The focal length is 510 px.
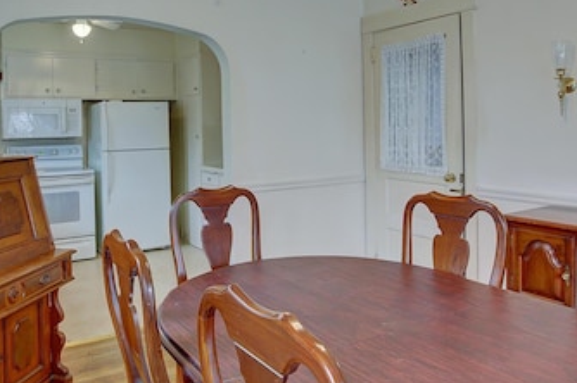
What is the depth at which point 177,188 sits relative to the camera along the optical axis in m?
6.01

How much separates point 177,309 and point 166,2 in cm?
224

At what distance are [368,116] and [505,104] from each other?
1.11 metres

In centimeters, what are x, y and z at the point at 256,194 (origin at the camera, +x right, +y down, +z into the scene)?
(-24, 1, 365)

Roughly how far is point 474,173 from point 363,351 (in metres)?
2.39

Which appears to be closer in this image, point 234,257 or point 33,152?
point 234,257

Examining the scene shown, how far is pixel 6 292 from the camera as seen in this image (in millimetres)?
2174

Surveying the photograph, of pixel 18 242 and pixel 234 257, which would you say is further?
pixel 234 257

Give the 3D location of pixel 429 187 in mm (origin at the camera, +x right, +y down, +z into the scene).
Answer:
(980, -46, 3714)

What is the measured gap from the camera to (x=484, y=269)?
342 centimetres

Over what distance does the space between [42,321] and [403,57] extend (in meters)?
2.94

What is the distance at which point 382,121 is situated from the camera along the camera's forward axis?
402 centimetres

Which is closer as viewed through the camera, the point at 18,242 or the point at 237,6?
the point at 18,242

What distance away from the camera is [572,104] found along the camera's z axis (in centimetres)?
292

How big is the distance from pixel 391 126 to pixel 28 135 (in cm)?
348

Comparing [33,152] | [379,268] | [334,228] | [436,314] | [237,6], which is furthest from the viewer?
[33,152]

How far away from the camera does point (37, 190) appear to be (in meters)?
2.53

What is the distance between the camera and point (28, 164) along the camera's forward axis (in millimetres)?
2513

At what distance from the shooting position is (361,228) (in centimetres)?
424

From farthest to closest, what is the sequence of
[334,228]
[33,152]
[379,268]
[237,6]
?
[33,152] > [334,228] > [237,6] > [379,268]

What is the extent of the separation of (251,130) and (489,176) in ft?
5.22

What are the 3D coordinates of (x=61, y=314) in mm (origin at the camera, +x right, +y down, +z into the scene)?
(-1221, 653, 2727)

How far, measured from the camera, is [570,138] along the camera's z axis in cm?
296
